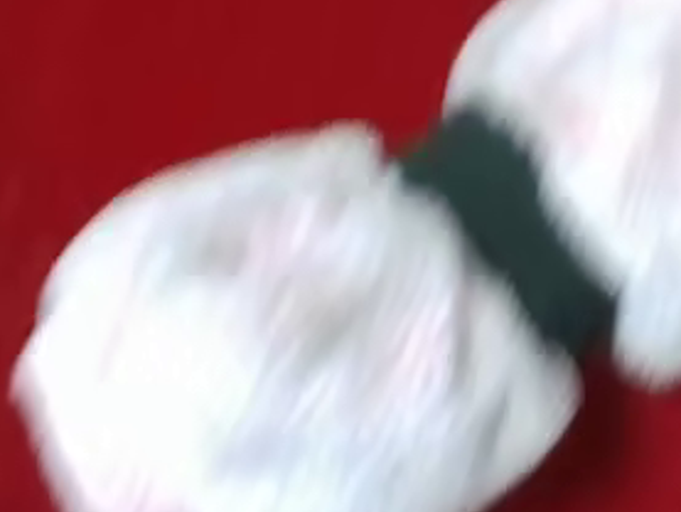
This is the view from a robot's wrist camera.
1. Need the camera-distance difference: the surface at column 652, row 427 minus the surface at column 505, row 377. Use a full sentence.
From the camera, the surface at column 652, row 427 is more distant than the surface at column 505, row 377 by 0.089 m.
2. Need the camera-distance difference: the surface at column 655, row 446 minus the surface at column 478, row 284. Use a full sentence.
From the camera, the surface at column 655, row 446 is more distant than the surface at column 478, row 284 by 0.086 m.
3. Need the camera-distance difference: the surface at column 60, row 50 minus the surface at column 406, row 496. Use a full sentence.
From the camera, the surface at column 60, row 50 is more distant than the surface at column 406, row 496 by 0.067 m.
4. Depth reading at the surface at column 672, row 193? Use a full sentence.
The surface at column 672, row 193 lies at roughly 0.271 m from the camera.
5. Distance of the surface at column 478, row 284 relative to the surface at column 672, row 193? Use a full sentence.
The actual distance between the surface at column 672, row 193 and the surface at column 478, row 284 is close to 0.040 m.
